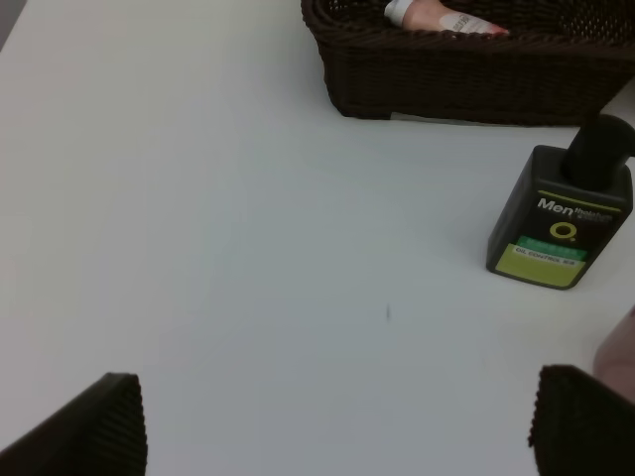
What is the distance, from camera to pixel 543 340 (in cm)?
43.4

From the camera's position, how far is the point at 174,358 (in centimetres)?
40.4

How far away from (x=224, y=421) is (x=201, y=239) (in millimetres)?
149

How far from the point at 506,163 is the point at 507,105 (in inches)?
2.00

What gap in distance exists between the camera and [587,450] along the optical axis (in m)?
0.10

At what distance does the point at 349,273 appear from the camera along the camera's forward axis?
18.09 inches

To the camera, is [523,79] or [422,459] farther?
[523,79]

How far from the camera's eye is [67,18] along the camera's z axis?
2.127ft

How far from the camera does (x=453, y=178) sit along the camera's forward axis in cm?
53.3

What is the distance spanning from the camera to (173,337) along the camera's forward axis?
41.4 centimetres

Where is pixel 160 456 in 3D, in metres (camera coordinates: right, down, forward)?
(-0.093, 0.133, 0.362)

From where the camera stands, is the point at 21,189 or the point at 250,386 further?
the point at 21,189

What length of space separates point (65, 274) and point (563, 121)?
44.0 cm

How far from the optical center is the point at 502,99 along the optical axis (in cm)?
53.0

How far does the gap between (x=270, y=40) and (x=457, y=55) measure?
0.24 m

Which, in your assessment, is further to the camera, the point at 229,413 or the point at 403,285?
the point at 403,285

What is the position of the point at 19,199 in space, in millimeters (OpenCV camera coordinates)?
(-236, -26, 484)

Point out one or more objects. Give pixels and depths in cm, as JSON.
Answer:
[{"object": "dark basket", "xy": [476, 83], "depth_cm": 51.3}, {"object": "pump bottle", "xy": [561, 223], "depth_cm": 40.4}]
